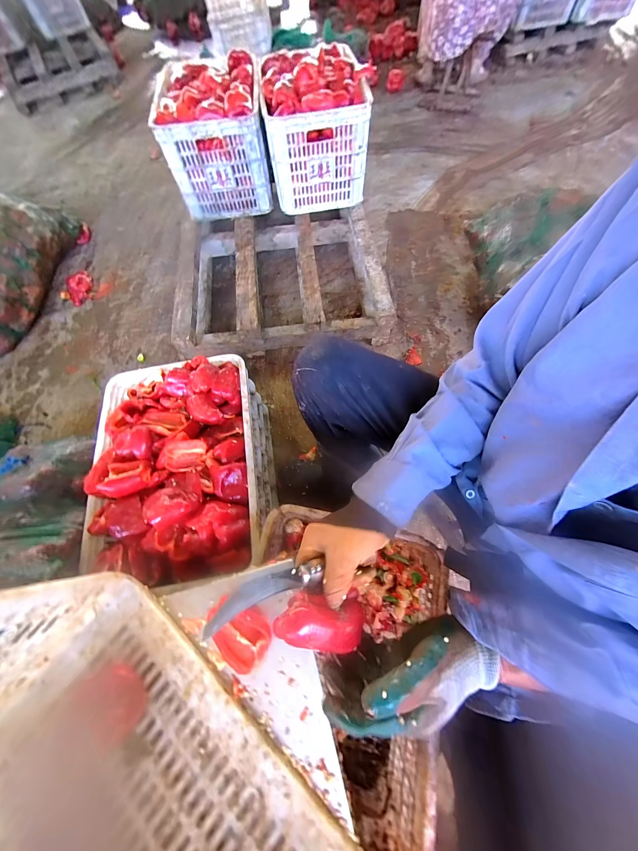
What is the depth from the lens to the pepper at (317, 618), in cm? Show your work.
Edges: (273, 623), (363, 623)
Real size parallel to the image plane: about 10.4 cm
Size in the image = 363 - 273 = 90 px
Focal length: about 280 px
Depth = focal length * real size / size in the image = 280 * 10.4 / 90 = 32.4 cm
